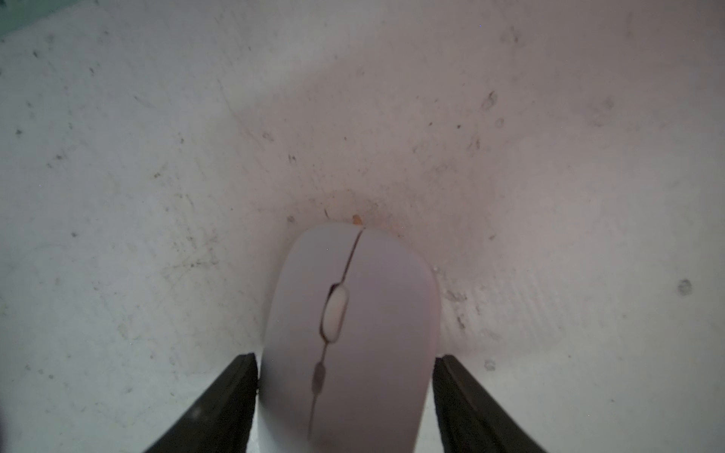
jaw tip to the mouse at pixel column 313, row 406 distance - 2 cm
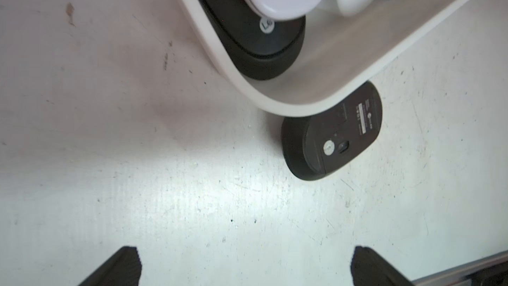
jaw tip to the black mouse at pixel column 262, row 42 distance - 11 cm
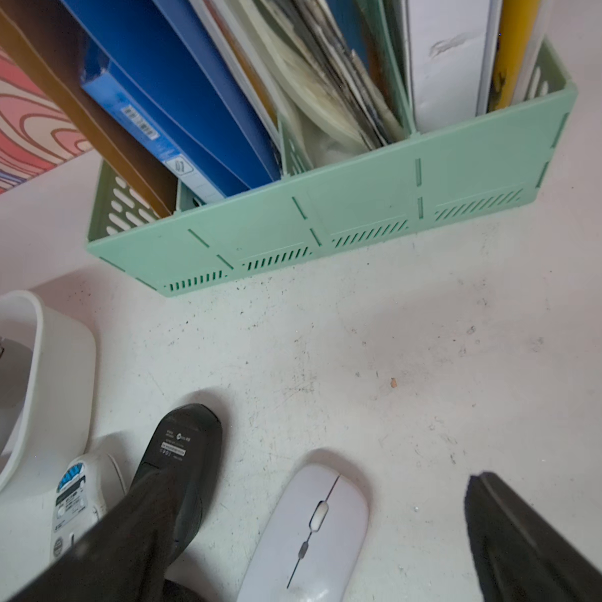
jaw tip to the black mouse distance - 18 cm
